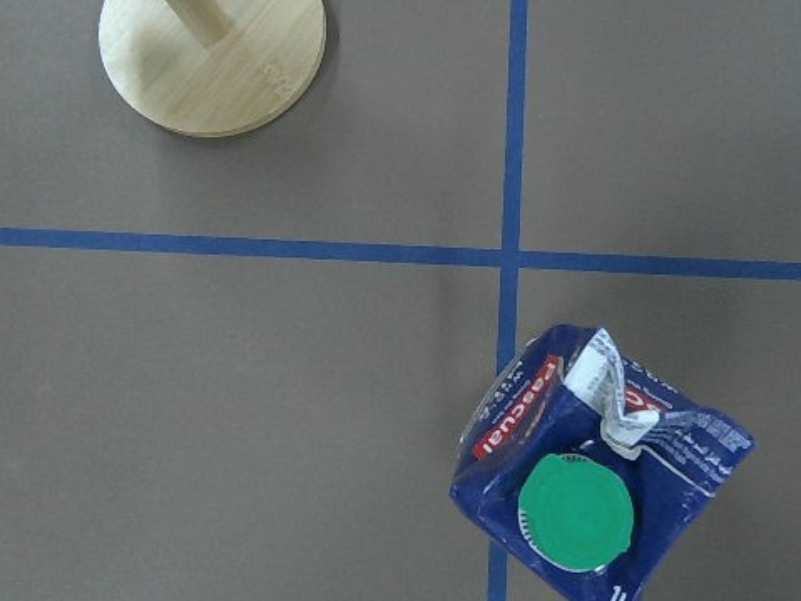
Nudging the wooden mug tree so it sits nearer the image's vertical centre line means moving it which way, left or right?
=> right
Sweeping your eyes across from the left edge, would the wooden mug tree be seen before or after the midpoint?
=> before
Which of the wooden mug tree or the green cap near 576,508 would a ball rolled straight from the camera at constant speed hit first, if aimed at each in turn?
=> the green cap
